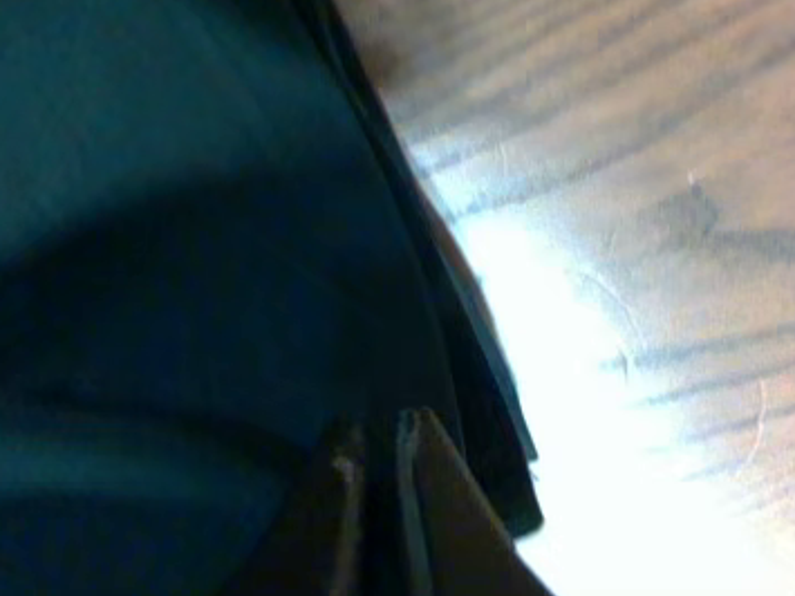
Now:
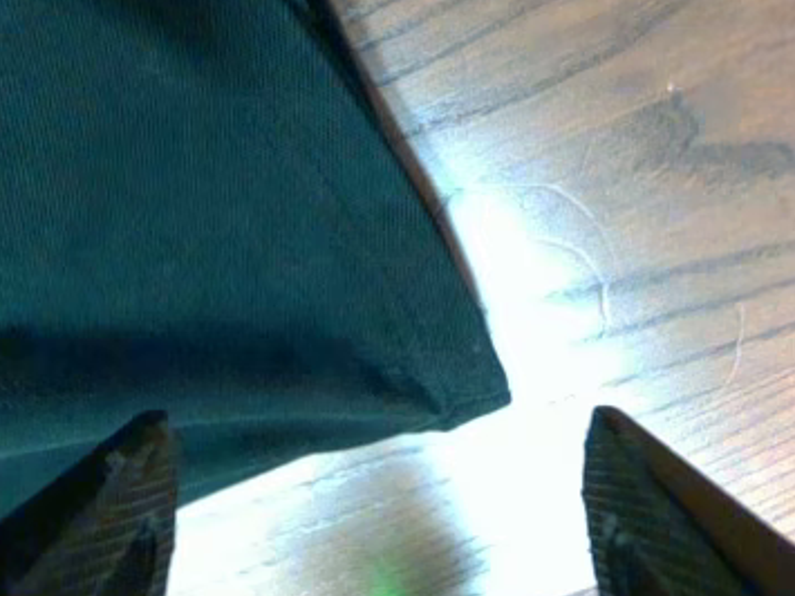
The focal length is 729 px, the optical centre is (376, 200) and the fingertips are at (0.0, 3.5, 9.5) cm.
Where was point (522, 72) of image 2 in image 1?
[554, 166]
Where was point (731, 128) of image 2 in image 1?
[749, 217]
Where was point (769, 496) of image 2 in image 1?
out of view
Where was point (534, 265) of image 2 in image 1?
[564, 341]
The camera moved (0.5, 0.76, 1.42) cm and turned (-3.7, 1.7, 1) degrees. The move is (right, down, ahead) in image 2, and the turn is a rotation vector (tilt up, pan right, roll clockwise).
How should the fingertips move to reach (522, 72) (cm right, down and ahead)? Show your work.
Match in image 1: (554, 166)
Lens distortion: small
With the camera's turn undone = (554, 166) rotated by (3.7, -1.7, -1) degrees = (531, 116)
Shift in y = 116 − 72 = 44 px
Pixels from centre = 116 − 200 = -84 px
Depth = (focal length × move down − pixels from centre × move ahead) / shift = (729 × 0.76 − (-84) × 1.42) / 44 = (554.04 − (-119.28)) / 44 = 673.32 / 44 = 15.3 cm
Right of the camera = (x − centre x) × depth / focal length = (522 − 376) × 15.3 / 729 = 3.1 cm
Down from the camera = (y − centre y) × depth / focal length = (72 − 200) × 15.3 / 729 = -2.7 cm
Offset = (right, down, depth) − fingertips = (3.1, -2.7, 15.3) − (0.0, 3.5, 9.5) = (3.1, -6.2, 5.8) cm
Is that point where the fingertips would close? no
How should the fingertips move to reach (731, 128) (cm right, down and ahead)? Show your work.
Match in image 1: (749, 217)
Lens distortion: small
With the camera's turn undone = (749, 217) rotated by (3.7, -1.7, -1) degrees = (722, 164)
Shift in y = 164 − 128 = 36 px
Pixels from centre = 164 − 200 = -36 px
Depth = (focal length × move down − pixels from centre × move ahead) / shift = (729 × 0.76 − (-36) × 1.42) / 36 = (554.04 − (-51.12)) / 36 = 605.16 / 36 = 16.8 cm
Right of the camera = (x − centre x) × depth / focal length = (731 − 376) × 16.8 / 729 = 8.2 cm
Down from the camera = (y − centre y) × depth / focal length = (128 − 200) × 16.8 / 729 = -1.7 cm
Offset = (right, down, depth) − fingertips = (8.2, -1.7, 16.8) − (0.0, 3.5, 9.5) = (8.2, -5.2, 7.3) cm
Is that point where the fingertips would close? no
